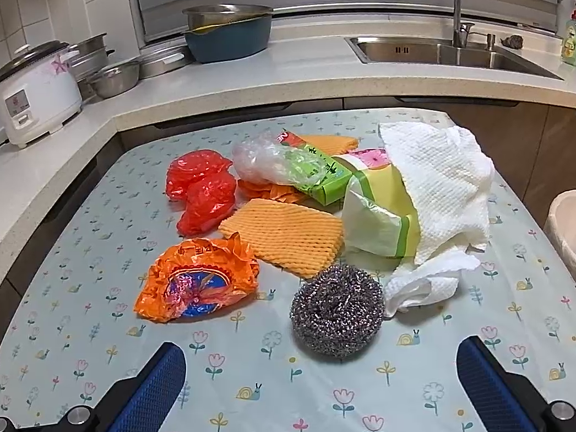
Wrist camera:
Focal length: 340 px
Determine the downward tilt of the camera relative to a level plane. 37 degrees
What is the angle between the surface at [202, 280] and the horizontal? 7 degrees
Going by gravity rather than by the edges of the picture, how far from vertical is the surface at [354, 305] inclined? 70 degrees
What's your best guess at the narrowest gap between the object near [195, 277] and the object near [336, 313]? 0.05m
